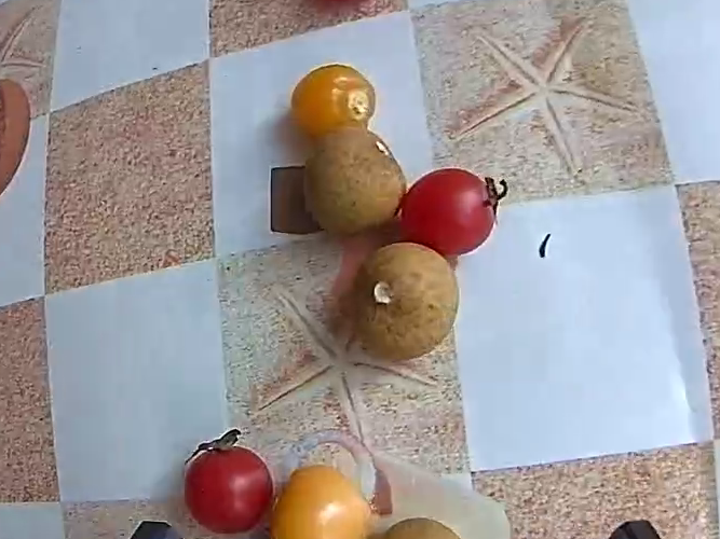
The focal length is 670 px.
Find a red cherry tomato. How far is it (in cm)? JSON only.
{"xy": [229, 489], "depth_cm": 15.7}
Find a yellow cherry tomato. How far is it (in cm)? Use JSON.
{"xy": [318, 516], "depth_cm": 15.1}
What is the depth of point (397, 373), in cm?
17.0
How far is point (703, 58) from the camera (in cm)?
15.8
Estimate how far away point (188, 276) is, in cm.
18.3
